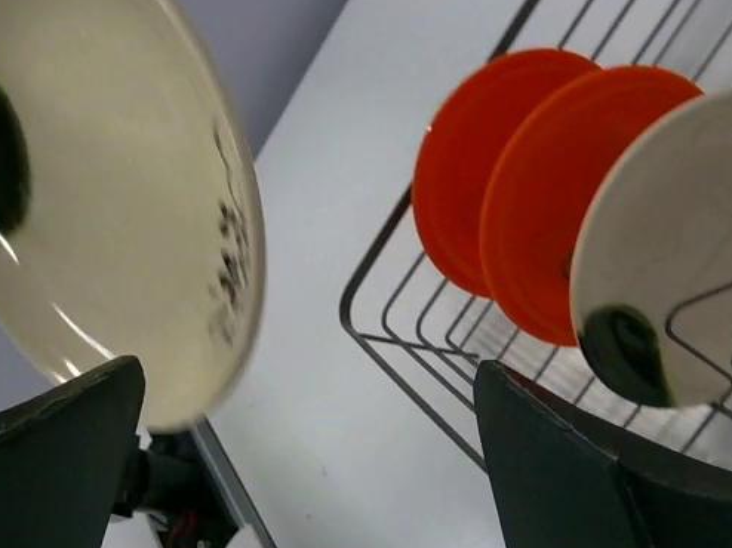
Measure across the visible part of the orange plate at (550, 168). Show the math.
True span ~ 13.3 cm
Edge pixels: (505, 313), (629, 67)
Span in pixels = sqrt((629 - 505)**2 + (313 - 67)**2) = 275 px
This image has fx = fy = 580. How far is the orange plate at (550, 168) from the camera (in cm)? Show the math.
Distance = focal length * true span / span in pixels = 580 * 13.3 / 275 = 28.1 cm
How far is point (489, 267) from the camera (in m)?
0.297
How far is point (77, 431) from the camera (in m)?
0.111
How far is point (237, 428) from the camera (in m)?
0.607
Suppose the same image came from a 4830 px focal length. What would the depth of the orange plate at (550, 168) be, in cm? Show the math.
Distance = focal length * true span / span in pixels = 4830 * 13.3 / 275 = 233.6 cm
